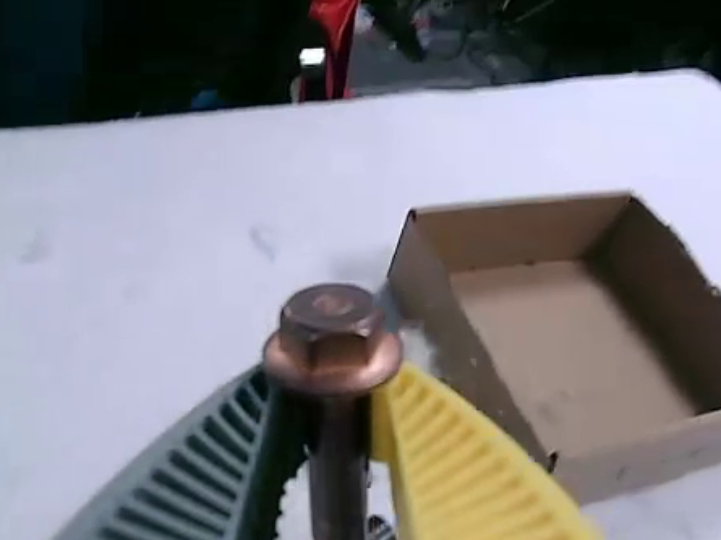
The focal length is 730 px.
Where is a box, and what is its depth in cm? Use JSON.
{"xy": [569, 312], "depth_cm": 40.7}
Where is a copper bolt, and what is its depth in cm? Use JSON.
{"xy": [331, 351], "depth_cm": 11.3}
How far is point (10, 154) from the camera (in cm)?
41.0
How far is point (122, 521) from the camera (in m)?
0.090
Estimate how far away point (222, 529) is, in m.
0.089
